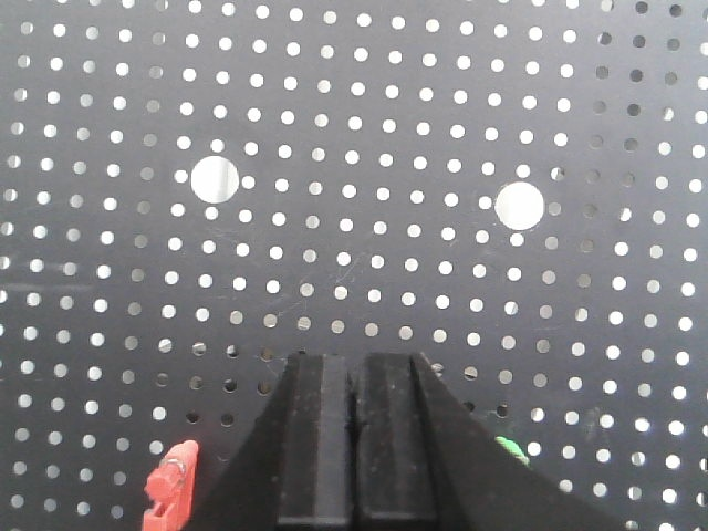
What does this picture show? A dark gripper is in front of a dark panel full of round holes, with a red object and a small bit of something green partly in view near the bottom.
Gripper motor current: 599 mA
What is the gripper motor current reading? The gripper motor current is 599 mA.
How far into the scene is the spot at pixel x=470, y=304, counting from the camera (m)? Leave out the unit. 0.257
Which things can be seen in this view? Perforated dark panel, dark gripper jaws, red object, bit of green
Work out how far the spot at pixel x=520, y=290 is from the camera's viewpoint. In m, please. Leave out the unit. 0.257
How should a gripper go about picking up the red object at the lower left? Approach it slowly, line the jaws up on either side of it, and close gently so it doesn't slip or get knocked away.
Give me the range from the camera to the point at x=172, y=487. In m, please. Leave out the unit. 0.237
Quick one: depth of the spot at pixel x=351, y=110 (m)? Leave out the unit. 0.260
